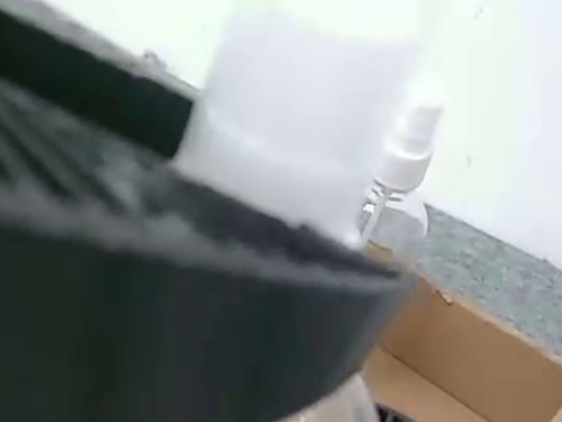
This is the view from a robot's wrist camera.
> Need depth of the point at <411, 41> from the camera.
46.1 cm.
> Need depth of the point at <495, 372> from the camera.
31.9 cm.
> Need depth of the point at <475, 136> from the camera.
46.0 cm.
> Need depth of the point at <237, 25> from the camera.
52.5 cm.
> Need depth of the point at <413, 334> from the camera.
34.2 cm.
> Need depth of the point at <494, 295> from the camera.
42.0 cm.
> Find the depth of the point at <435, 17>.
44.7 cm.
